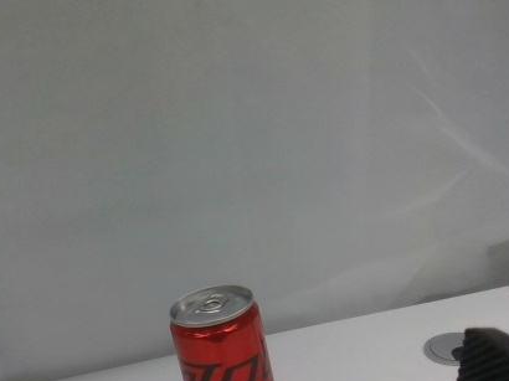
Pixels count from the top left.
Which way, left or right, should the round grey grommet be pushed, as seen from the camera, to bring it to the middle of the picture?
Left.
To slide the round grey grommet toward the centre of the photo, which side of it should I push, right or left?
Right.
